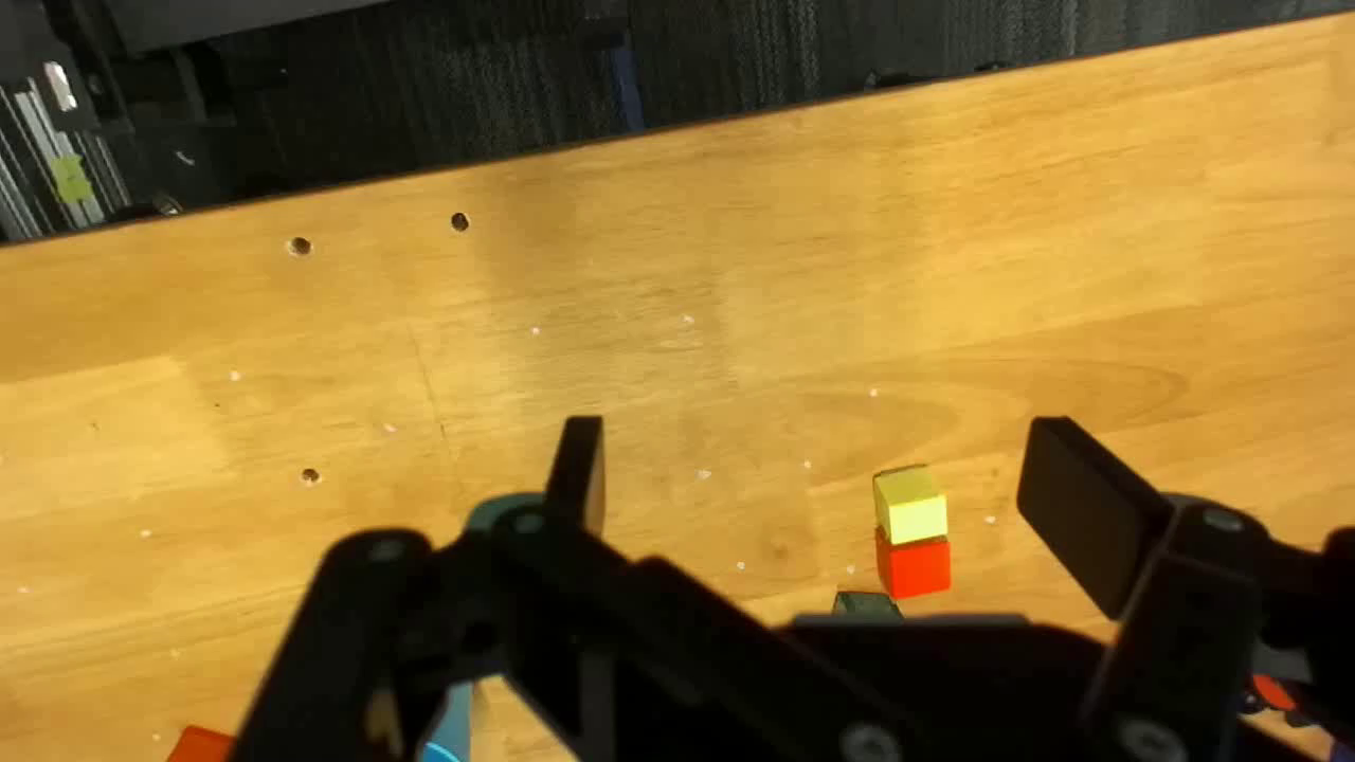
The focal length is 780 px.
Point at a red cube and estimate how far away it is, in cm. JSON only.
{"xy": [914, 569], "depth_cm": 48.8}
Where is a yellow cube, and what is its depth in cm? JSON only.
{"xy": [911, 507], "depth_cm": 46.8}
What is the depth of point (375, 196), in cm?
39.1
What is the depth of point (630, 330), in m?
0.431
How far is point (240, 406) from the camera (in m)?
0.425
